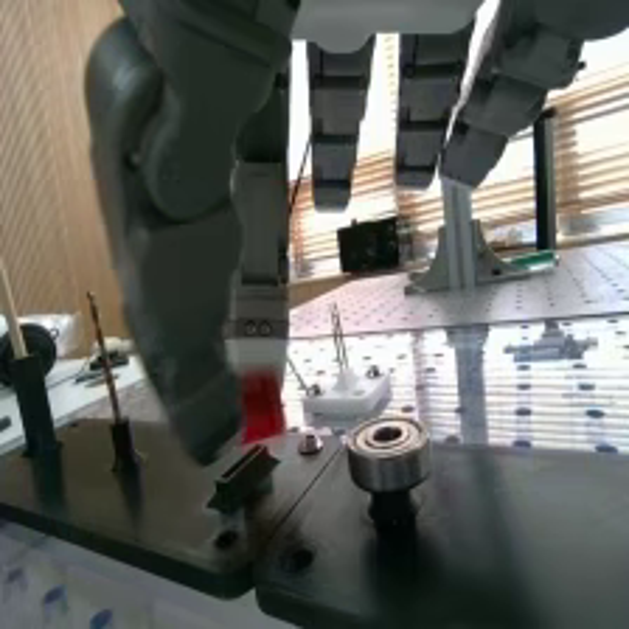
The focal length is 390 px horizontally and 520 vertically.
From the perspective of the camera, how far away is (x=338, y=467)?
140 mm

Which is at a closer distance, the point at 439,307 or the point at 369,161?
the point at 439,307

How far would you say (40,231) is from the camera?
91.30 inches

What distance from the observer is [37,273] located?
2.293 m

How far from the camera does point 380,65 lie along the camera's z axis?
250.9 centimetres

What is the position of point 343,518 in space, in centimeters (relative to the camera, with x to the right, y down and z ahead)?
(0.8, 4.6, 11.3)

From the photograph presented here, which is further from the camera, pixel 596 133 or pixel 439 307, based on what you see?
pixel 596 133

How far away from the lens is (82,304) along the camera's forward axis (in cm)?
254.6

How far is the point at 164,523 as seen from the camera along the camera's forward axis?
0.421 feet

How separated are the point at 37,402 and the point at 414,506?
206 millimetres

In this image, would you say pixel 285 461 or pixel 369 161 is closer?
pixel 285 461

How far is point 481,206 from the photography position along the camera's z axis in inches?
89.46

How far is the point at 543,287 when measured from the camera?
376 mm

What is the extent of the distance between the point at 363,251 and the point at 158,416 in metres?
2.402

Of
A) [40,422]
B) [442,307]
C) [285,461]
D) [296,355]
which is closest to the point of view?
[285,461]

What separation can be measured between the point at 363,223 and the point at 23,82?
7.091ft

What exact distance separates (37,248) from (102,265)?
16.96 inches

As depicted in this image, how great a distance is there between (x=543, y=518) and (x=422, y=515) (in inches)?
1.19

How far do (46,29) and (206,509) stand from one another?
125.65 inches

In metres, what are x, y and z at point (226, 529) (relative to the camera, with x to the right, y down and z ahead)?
(-0.029, 0.051, 0.119)

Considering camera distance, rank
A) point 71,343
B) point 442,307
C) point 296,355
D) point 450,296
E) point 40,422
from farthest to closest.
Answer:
1. point 71,343
2. point 450,296
3. point 442,307
4. point 296,355
5. point 40,422

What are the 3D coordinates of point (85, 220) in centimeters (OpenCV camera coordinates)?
(-158.4, -47.7, 259.8)

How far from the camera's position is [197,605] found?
0.344 feet
